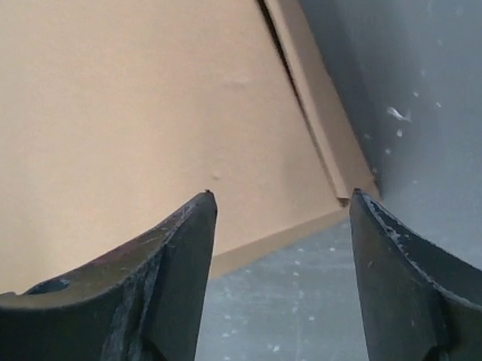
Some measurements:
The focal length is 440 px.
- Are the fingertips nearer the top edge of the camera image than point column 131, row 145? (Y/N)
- N.
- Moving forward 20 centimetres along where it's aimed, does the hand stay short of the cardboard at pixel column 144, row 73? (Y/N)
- N
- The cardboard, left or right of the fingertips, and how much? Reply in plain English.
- 7.0 centimetres left, more or less.
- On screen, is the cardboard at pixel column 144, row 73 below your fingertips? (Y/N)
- N.
